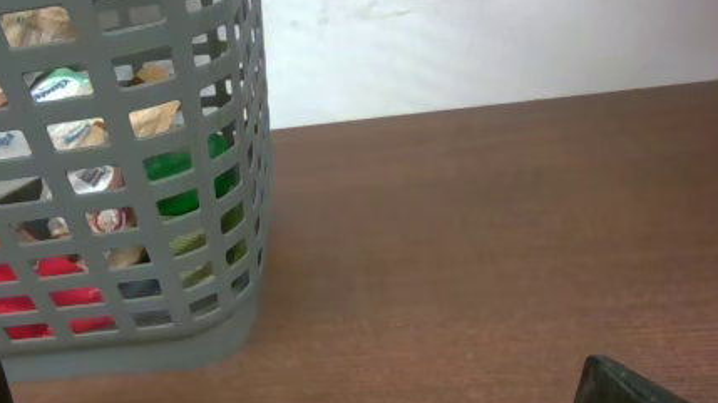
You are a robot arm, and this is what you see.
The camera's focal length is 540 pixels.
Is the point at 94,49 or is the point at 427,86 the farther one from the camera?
The point at 427,86
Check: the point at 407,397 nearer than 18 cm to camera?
No
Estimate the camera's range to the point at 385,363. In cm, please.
About 31.9 cm
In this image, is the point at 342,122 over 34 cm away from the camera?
Yes
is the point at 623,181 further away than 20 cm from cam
Yes
